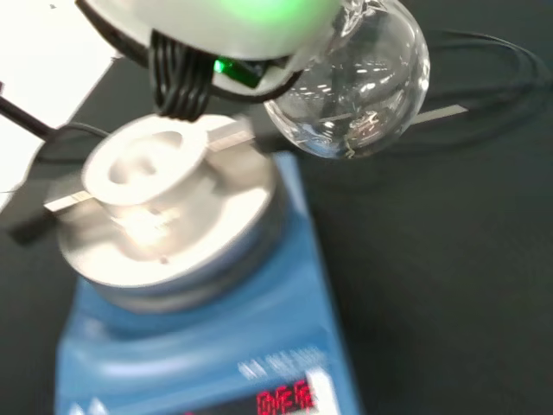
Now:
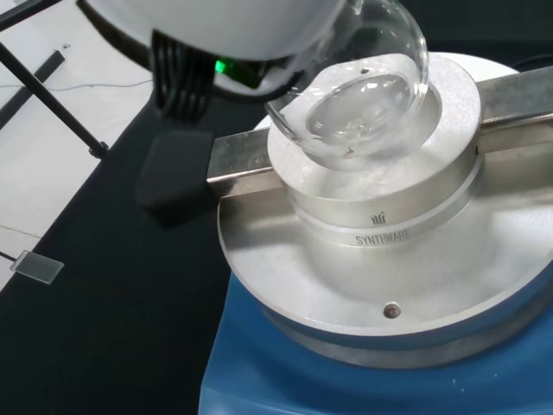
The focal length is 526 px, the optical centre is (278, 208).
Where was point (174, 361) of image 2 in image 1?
[47, 368]
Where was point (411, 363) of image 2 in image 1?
[190, 299]
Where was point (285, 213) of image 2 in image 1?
[105, 223]
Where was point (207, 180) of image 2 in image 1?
[49, 208]
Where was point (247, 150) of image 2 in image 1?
[74, 187]
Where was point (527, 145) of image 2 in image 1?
[241, 160]
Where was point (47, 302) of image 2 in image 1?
out of view
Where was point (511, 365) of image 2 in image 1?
[249, 288]
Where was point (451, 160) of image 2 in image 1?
[191, 171]
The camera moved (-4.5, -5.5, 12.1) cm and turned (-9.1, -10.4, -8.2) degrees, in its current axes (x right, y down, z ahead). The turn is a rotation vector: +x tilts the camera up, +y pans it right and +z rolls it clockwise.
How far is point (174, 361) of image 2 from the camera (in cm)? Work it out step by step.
In image 1: (47, 368)
Lens distortion: small
Corrected for the turn = (47, 368) rotated by (9.1, 10.4, 8.2) degrees = (146, 249)
Shift in y = 249 - 361 = -112 px
Pixels from centre = 249 - 208 = 41 px
Depth = (focal length × move down - pixels from centre × move ahead) / shift = (526 × (-5.5) - 41 × 12.1) / (-112) = (-2893 - 496.1) / (-112) = -3389.1 / (-112) = 30.3 cm
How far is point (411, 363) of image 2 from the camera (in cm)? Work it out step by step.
In image 1: (190, 299)
Lens distortion: small
Corrected for the turn = (190, 299) rotated by (9.1, 10.4, 8.2) degrees = (281, 208)
Shift in y = 208 - 363 = -155 px
Pixels from centre = 208 - 208 = 0 px
Depth = (focal length × move down - pixels from centre × move ahead) / shift = (526 × (-5.5) - 0 × 12.1) / (-155) = (-2893 - 0) / (-155) = -2893 / (-155) = 18.7 cm
